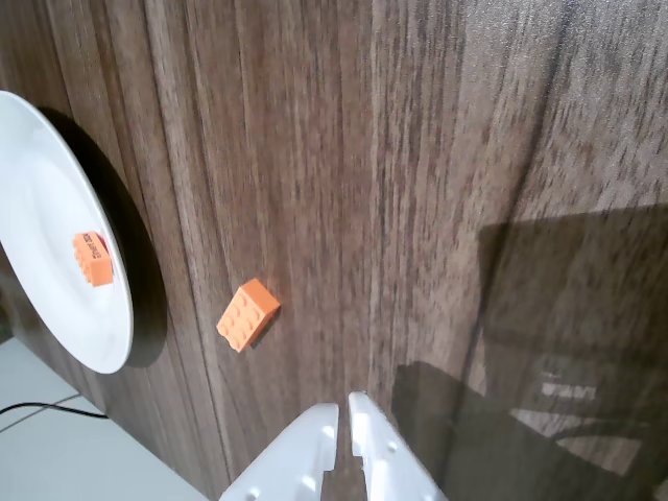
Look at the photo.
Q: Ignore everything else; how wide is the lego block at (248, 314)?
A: Approx. 1.9 centimeters.
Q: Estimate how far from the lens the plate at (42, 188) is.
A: Approx. 27.3 centimeters.
